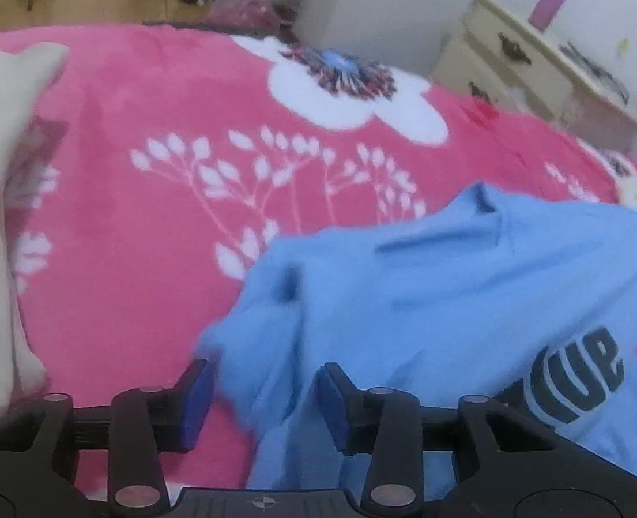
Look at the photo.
> does the spot at [633, 191] sit closer to the lens than the cream dresser at pixel [535, 58] does
True or false?
true
> Depth estimate for the pink bedspread at pixel [178, 237], please. [inches] A rough figure will do. Leave out the unit.
8
> Is the spot at [134, 190] at a shallower depth than the spot at [508, 60]? True or false?
true
